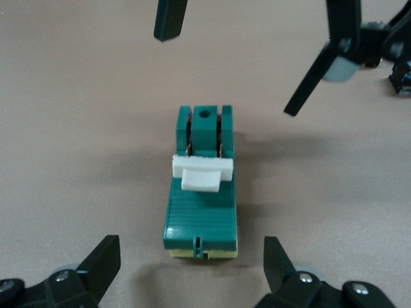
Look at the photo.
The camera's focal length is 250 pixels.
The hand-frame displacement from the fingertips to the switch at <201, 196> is 0.6 centimetres to the right, 3.7 centimetres up and 0.2 centimetres back.
